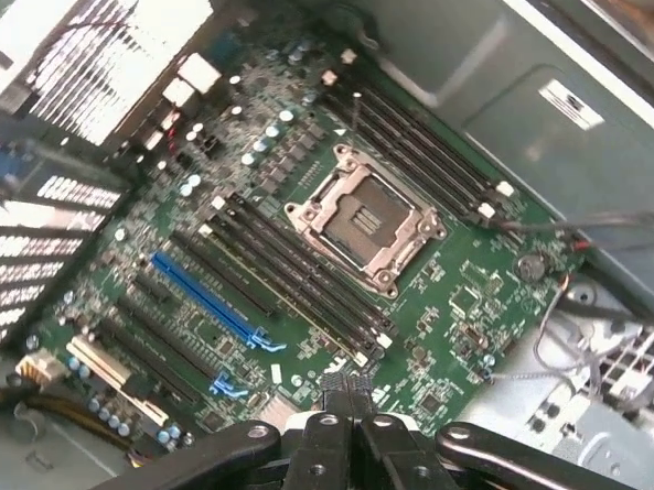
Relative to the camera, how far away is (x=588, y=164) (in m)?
0.243

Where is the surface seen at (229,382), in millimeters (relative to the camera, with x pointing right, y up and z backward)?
(-70, -100, -312)

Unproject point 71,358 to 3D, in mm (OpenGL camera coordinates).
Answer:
(-180, -80, -300)

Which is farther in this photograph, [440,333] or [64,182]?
[440,333]

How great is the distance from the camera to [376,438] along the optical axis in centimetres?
9.5

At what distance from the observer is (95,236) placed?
12.14 inches

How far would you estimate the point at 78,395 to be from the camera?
12.12 inches

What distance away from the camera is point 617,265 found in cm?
31.7

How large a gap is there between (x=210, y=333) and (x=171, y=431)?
73mm

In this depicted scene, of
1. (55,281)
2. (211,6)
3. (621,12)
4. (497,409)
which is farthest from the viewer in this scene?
(497,409)

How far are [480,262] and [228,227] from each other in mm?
184

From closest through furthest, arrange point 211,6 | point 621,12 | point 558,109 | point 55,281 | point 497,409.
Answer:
1. point 621,12
2. point 558,109
3. point 211,6
4. point 55,281
5. point 497,409

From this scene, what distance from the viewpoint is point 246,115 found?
1.027ft

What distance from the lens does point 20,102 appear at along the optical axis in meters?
0.177

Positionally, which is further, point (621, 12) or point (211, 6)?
point (211, 6)

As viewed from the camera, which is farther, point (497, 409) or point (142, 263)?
point (497, 409)

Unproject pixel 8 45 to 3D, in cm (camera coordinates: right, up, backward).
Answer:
(-12.1, 7.6, -16.1)

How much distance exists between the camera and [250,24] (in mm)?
305

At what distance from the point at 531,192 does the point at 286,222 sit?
7.03 inches

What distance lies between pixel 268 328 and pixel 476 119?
20.3 centimetres

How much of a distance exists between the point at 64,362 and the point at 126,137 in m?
0.168

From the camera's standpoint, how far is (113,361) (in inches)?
11.91

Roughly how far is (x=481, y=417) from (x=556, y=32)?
27.3 centimetres
